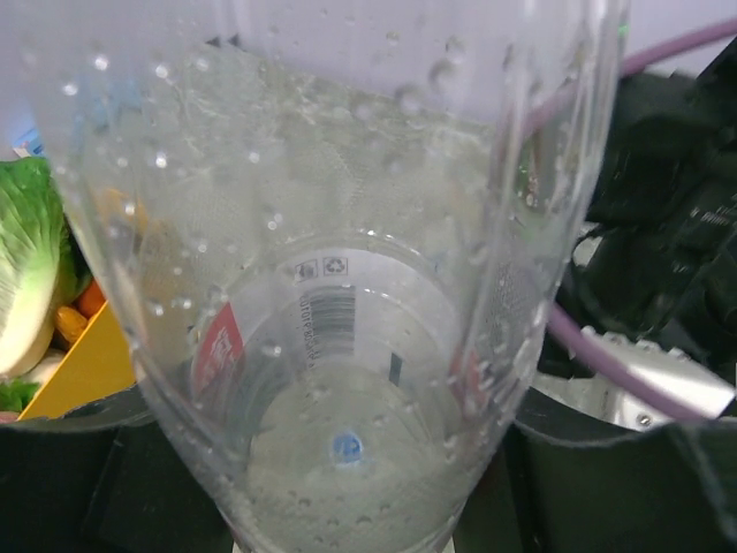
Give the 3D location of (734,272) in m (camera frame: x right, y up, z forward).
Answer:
(0.299, 0.006, 0.363)

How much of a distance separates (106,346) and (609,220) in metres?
0.355

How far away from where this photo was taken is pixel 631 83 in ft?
0.611

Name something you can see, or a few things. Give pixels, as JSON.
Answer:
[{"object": "crushable bottle", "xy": [334, 288]}]

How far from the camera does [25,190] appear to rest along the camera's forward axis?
0.346 metres

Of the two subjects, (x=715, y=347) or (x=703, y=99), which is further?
(x=715, y=347)

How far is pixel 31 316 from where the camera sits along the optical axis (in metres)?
0.325

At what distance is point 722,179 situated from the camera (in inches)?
7.95

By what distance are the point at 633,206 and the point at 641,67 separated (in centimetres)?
6.1

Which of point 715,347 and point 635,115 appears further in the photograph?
point 715,347

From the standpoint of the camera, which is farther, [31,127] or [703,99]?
[31,127]

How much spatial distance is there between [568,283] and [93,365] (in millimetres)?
342

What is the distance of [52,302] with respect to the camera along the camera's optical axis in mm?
339

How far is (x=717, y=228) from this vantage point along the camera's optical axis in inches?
8.61

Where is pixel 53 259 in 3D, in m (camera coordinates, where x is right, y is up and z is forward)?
(-0.244, 0.015, 0.347)

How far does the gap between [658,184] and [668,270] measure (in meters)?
0.055

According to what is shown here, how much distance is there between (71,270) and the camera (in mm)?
378

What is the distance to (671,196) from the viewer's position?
210mm
